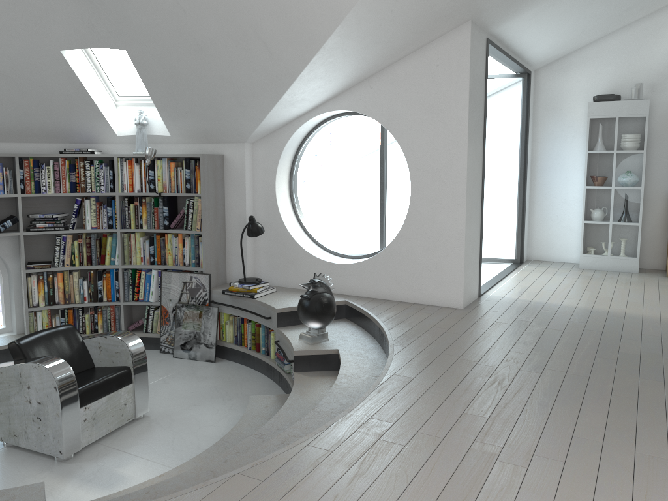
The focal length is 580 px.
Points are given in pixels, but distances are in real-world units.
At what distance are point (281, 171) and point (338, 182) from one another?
2012 cm

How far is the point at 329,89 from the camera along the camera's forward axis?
17.0 feet

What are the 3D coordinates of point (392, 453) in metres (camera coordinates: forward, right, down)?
(2.56, 0.26, 0.97)

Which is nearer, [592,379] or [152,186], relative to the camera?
[592,379]

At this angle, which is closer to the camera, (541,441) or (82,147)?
(541,441)

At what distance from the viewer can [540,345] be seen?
4072mm

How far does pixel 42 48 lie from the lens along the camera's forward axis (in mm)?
4895

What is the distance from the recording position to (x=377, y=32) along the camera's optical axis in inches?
170

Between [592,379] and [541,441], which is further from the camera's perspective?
[592,379]

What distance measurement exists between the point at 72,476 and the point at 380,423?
213 cm

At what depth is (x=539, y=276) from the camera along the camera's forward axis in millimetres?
6536

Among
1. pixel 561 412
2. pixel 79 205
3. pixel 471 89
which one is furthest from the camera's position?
pixel 79 205

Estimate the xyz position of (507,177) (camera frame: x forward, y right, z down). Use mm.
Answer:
(28470, 8527, -2727)

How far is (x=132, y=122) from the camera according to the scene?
6.06 m

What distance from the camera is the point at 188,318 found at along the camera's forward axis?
19.2 feet

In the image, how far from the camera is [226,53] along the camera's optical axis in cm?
460

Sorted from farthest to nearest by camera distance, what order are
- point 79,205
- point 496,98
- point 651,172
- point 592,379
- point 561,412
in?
point 496,98 → point 651,172 → point 79,205 → point 592,379 → point 561,412

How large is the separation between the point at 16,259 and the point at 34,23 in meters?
2.56

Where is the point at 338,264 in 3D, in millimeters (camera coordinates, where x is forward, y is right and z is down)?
(5640, 41, 306)

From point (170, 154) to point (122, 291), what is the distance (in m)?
1.54

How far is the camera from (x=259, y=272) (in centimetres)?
611

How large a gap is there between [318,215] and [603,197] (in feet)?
43.8

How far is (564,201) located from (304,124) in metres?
3.73
